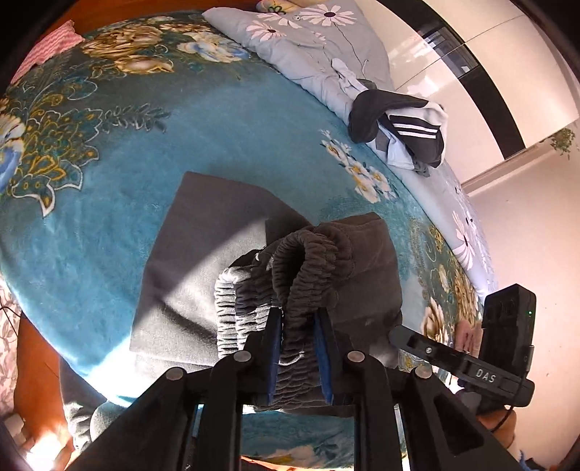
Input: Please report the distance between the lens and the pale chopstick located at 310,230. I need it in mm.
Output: No pale chopstick visible.
Input: Could you tell me how far apart the spot at 442,99 and the teal floral blanket located at 145,152 really are? I need it in mm.
Output: 1957
